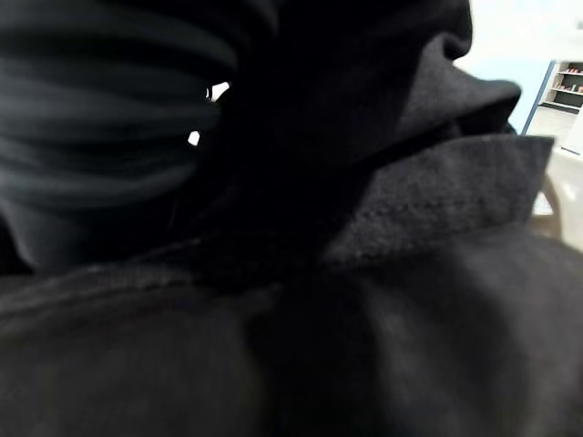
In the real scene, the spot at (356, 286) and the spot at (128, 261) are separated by 4.7 cm, point to point.
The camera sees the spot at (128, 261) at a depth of 6.1 cm.
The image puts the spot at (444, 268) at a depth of 5.8 cm.
